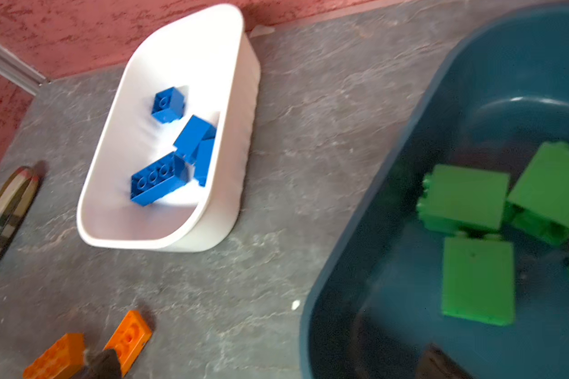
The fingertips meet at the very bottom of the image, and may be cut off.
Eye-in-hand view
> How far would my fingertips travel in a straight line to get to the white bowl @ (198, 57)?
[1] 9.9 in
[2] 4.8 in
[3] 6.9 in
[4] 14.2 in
4
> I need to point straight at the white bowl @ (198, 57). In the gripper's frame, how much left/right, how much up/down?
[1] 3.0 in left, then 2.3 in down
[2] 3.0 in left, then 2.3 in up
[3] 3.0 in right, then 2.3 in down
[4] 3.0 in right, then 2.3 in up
2
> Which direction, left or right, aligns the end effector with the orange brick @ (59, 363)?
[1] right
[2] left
2
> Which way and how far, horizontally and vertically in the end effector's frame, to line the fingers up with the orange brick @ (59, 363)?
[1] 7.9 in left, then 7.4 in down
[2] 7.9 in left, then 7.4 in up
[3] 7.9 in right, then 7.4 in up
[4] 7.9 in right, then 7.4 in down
1
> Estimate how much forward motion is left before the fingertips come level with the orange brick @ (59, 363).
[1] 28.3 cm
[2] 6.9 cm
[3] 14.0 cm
3
